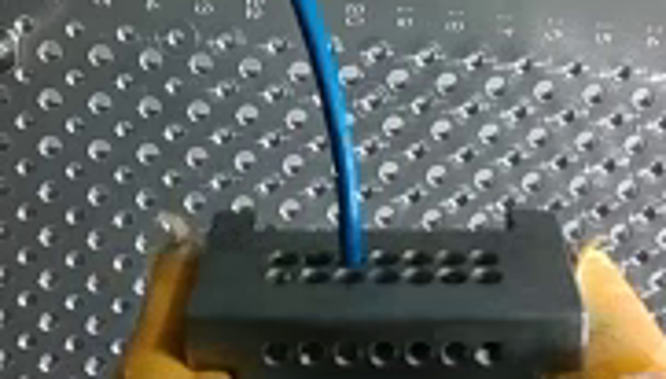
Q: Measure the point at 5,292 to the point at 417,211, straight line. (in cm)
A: ~18.0 centimeters.
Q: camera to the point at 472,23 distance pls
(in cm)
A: ~43.7 centimeters.
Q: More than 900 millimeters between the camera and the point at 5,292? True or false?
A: False.
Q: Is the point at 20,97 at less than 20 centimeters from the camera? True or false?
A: False.
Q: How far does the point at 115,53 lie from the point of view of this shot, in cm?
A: ~44.4 centimeters.
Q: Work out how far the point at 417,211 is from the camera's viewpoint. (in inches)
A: ~18.3 inches.
